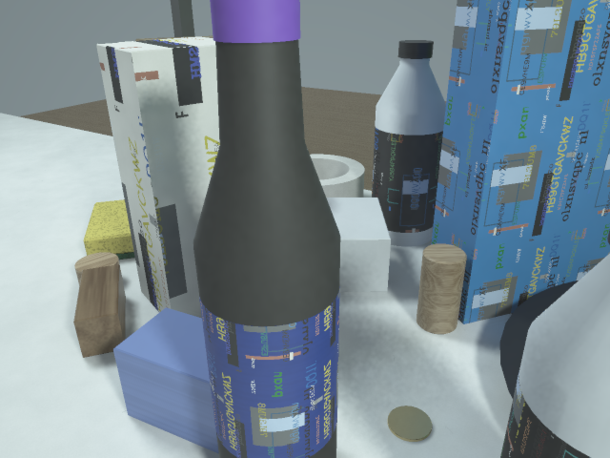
| farther of the bottle @ column 409, row 146 and the cylinder @ column 440, row 288 | the bottle |
| how much farther the surface at column 493, row 50 is than the surface at column 597, row 315 | 15.5 centimeters |
| direct distance the cylinder @ column 440, row 288–the block @ column 100, row 310 | 23.6 centimeters |
| farther from lens, the surface at column 208, row 325 or the block @ column 100, row 310 | the block @ column 100, row 310 |
| farther one between the box @ column 164, row 155 and the surface at column 510, row 437 | the box @ column 164, row 155 |
| the surface at column 149, row 228 distance from lens | 35.6 centimeters |
| viewer distance to the surface at column 476, row 219 | 34.2 centimeters |
| the surface at column 425, row 254 depth (from camera) | 35.2 centimeters |
